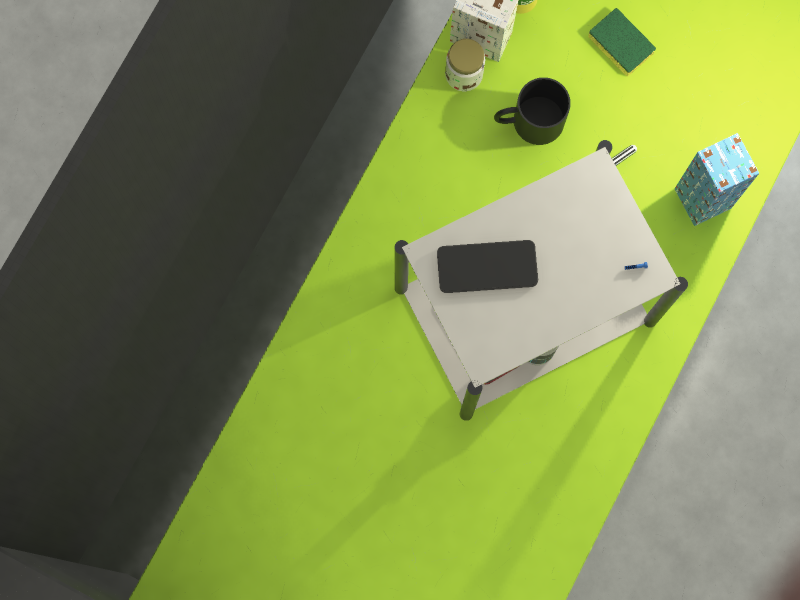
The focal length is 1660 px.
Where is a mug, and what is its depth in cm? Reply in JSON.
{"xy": [539, 111], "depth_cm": 279.8}
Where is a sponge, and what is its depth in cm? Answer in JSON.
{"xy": [621, 42], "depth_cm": 280.0}
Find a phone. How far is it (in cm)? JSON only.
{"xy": [487, 266], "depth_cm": 243.7}
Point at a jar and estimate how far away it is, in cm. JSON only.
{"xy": [465, 65], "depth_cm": 271.7}
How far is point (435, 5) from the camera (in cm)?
370.6
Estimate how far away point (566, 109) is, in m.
2.742
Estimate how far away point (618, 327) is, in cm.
272.5
